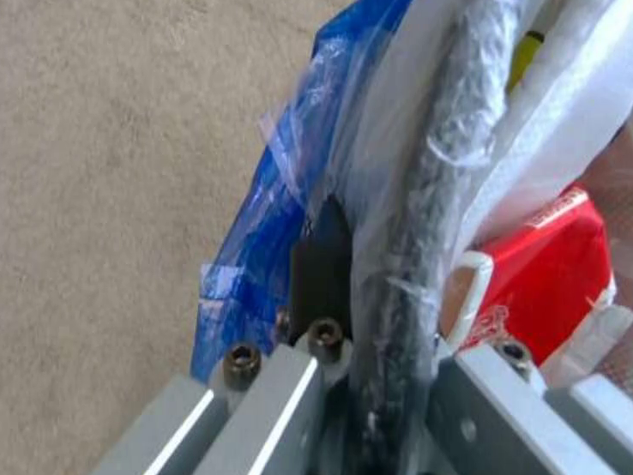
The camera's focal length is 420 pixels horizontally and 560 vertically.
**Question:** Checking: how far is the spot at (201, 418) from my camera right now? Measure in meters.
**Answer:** roughly 0.078 meters

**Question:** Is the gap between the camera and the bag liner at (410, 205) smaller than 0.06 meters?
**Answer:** no

